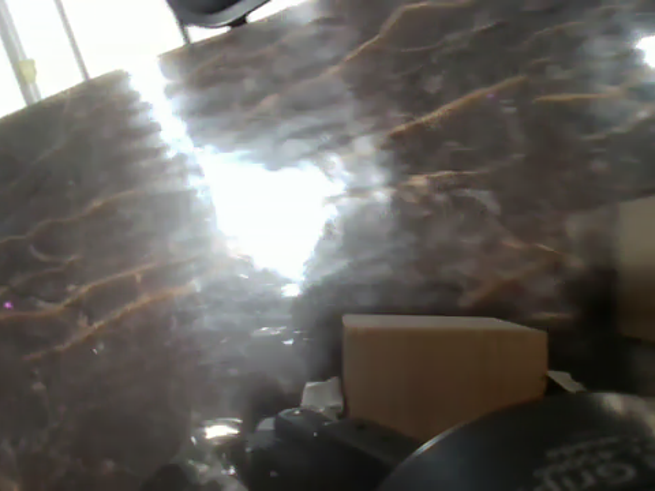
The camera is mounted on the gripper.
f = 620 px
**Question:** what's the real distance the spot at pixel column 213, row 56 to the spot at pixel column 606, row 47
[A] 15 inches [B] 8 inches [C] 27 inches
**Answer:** B

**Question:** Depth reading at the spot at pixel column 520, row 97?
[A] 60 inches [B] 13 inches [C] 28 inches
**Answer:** B

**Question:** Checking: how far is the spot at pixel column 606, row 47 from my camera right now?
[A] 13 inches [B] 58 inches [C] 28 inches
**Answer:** A

